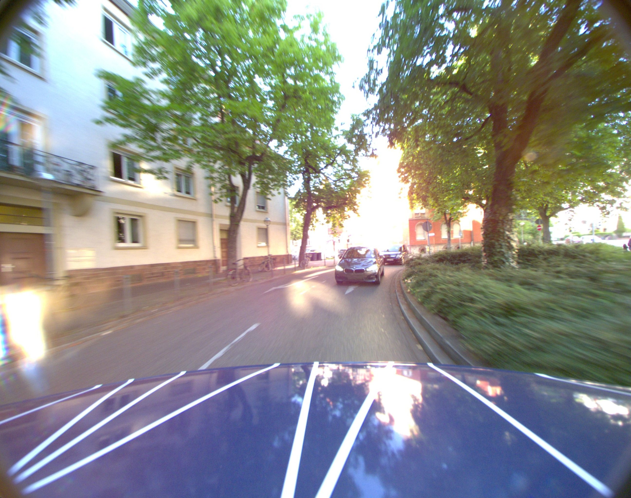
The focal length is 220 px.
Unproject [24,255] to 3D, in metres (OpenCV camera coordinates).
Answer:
(-9.72, 0.12, 7.38)

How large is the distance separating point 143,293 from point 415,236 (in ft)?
107

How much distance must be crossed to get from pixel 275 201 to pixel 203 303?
14.4 metres

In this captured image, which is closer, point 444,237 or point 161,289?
point 161,289

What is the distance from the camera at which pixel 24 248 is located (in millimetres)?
7372

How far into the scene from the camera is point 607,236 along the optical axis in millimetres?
57263

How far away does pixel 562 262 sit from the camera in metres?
7.07

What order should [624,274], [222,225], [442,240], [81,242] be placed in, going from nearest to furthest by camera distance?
[624,274], [81,242], [222,225], [442,240]

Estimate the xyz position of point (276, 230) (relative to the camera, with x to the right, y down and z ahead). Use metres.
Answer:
(-3.65, -1.91, 20.29)

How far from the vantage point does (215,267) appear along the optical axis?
1471cm

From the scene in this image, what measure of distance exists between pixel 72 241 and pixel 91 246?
592 mm

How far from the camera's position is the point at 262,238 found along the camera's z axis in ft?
62.5

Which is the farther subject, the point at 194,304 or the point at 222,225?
the point at 222,225

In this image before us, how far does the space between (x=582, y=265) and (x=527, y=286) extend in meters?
4.71

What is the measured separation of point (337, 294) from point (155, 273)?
9.56 meters

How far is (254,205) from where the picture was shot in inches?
719

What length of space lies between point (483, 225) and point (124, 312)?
10746 millimetres

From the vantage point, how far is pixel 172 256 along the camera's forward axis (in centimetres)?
1220

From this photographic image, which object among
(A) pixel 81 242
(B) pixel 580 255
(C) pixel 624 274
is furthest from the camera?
(A) pixel 81 242

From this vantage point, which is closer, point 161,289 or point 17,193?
point 17,193

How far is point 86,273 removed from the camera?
868cm

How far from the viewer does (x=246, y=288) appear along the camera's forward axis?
31.9 feet

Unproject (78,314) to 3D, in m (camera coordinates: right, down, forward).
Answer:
(-6.78, 1.79, 6.29)
